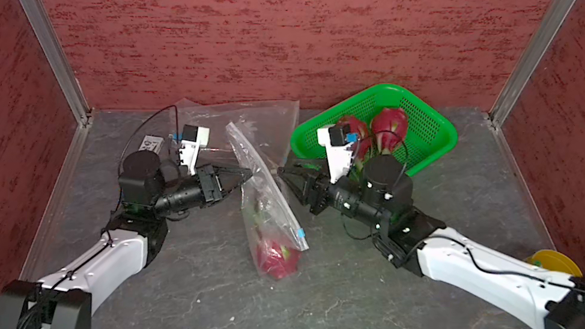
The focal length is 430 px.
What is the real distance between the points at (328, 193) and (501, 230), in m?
0.550
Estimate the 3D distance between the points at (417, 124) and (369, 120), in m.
0.130
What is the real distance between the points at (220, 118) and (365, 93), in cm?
40.3
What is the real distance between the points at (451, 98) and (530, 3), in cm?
29.9
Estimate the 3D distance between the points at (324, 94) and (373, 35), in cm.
22.1
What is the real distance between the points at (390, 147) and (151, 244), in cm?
67.4
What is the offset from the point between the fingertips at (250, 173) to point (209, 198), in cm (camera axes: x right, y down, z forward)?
-6.4, 3.8, -7.2
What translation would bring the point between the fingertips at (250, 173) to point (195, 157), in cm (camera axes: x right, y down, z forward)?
-9.3, -3.0, -3.7
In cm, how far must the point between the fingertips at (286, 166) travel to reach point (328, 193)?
10.7
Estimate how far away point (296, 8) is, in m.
1.006
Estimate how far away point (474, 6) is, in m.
1.005
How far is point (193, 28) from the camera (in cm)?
104.4
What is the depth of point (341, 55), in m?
1.110
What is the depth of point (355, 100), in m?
1.141
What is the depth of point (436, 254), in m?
0.581
